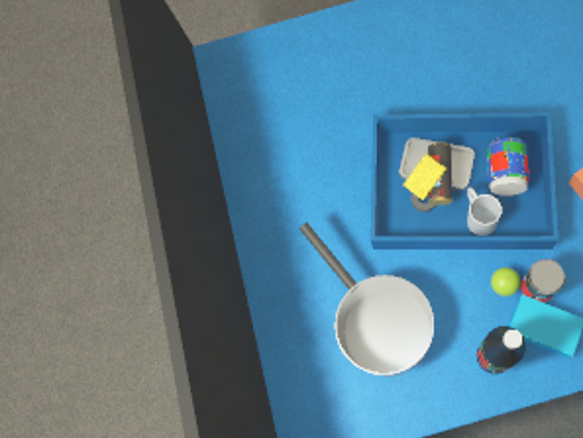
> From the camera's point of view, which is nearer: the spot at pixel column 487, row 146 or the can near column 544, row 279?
the can near column 544, row 279
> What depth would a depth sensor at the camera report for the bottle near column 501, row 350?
~3.4 feet
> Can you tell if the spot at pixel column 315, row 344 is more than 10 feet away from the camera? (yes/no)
no
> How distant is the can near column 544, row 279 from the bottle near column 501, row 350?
~0.7 feet
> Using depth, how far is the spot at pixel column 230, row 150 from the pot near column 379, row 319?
~1.8 feet
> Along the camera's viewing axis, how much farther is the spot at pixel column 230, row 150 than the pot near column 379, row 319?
~0.7 feet
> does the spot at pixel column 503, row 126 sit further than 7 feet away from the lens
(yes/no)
no
